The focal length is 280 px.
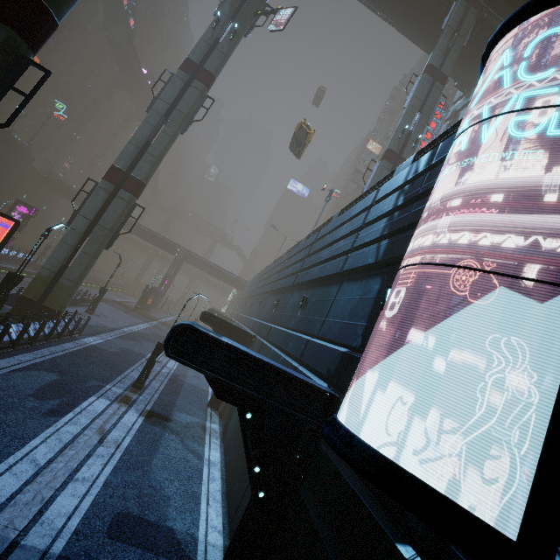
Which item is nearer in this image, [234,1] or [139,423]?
[139,423]

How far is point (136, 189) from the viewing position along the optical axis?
56.7 ft

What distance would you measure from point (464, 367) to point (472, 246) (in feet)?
7.01

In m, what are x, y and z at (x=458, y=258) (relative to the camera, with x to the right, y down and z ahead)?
(3.17, -0.38, 4.98)

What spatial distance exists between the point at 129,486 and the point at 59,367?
24.3ft

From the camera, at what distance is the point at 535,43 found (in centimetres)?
2694

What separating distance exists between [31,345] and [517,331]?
17.4 m

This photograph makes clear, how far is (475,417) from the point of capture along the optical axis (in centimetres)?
323

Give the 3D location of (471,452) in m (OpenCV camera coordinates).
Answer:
(2.17, 1.96, 3.17)

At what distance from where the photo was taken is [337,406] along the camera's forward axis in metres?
5.71

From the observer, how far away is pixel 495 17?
27.1 metres

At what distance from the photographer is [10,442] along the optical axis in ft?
23.7

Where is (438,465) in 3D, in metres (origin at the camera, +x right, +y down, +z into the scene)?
(1.88, 2.20, 3.31)

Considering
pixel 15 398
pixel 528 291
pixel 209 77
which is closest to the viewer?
pixel 528 291

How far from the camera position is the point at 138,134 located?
696 inches

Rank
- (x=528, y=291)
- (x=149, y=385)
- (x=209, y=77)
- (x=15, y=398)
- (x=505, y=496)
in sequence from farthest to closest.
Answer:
(x=209, y=77) > (x=149, y=385) > (x=15, y=398) > (x=528, y=291) > (x=505, y=496)

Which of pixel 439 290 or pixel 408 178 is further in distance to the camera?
pixel 408 178

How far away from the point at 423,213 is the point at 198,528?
9918 millimetres

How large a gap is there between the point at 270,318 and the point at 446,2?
3517cm

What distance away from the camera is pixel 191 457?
1063cm

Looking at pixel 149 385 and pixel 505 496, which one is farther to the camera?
pixel 149 385

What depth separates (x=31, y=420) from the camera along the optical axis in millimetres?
8359

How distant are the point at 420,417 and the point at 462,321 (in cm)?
156
